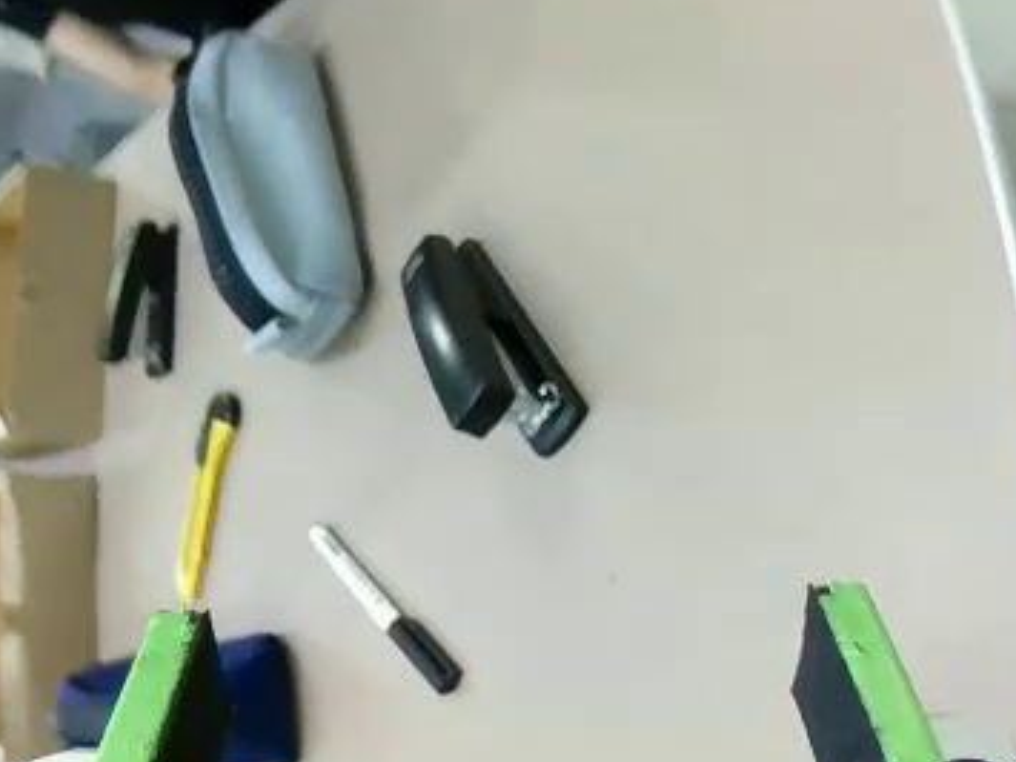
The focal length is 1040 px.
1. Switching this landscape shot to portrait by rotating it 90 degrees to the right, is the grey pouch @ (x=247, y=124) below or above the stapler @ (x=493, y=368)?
Above.
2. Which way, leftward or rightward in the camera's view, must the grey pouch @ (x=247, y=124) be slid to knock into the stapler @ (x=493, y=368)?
Rightward.
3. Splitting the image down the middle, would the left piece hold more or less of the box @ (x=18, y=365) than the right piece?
More.
